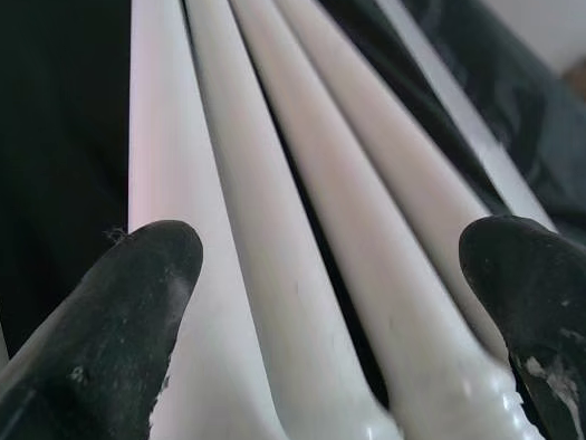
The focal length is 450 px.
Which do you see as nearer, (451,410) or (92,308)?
(92,308)

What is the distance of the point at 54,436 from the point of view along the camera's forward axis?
0.183 ft

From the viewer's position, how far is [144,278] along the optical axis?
0.076 metres

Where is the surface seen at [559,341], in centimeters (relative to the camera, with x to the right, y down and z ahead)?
(4.0, 1.8, 6.8)

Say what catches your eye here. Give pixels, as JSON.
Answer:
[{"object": "table legs", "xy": [276, 228]}]

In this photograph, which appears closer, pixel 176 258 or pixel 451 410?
pixel 176 258

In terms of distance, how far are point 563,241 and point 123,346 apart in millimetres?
75

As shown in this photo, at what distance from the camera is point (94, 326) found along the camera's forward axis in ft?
0.207

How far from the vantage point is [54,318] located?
0.211 ft

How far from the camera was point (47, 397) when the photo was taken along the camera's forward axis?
56 mm

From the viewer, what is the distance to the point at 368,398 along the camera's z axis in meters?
0.131

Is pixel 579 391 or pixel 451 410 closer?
pixel 579 391

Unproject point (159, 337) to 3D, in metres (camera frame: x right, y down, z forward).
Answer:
(-0.023, 0.020, 0.079)

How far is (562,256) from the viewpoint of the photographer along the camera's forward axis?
2.95 inches

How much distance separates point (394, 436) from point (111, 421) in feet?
0.299

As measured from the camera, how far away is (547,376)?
7.0 cm

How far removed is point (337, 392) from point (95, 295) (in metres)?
0.081

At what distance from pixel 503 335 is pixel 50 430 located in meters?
0.073
